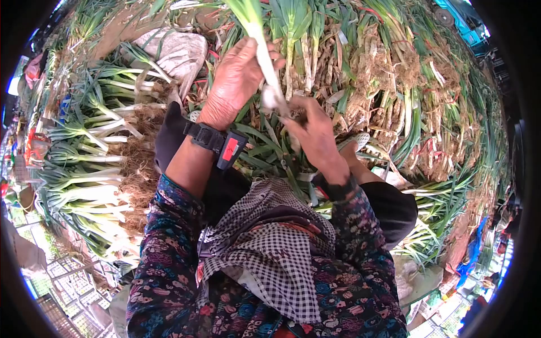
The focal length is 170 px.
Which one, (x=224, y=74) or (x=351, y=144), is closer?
(x=224, y=74)

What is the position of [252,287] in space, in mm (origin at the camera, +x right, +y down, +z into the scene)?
(-21, 150, 180)

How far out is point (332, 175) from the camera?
28.8 centimetres

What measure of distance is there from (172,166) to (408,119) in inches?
39.23

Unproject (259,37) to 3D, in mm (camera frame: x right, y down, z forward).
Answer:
(-15, -201, 208)

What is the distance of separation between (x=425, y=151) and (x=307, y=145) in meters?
0.946

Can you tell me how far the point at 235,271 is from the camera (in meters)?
0.204

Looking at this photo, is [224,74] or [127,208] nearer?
[224,74]

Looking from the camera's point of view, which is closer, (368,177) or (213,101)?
(213,101)

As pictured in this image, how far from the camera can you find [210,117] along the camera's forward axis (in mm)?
253

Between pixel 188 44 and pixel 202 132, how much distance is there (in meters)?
0.755

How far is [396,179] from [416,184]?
0.236m

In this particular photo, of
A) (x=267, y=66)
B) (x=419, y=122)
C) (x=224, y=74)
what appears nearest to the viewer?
(x=224, y=74)

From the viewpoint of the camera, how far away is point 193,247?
0.888ft

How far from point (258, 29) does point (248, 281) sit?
35.1cm

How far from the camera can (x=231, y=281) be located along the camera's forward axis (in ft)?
0.669

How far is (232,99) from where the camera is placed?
10.07 inches

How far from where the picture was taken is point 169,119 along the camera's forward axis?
0.312 meters

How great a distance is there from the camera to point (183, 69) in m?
0.683

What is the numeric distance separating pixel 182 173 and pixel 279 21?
0.743 m

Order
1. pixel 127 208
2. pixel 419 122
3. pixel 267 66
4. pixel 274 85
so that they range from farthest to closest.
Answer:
pixel 419 122 → pixel 127 208 → pixel 274 85 → pixel 267 66

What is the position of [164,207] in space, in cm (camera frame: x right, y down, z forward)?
(-18.0, 6.7, 25.0)

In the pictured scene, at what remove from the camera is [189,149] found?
25.7 cm
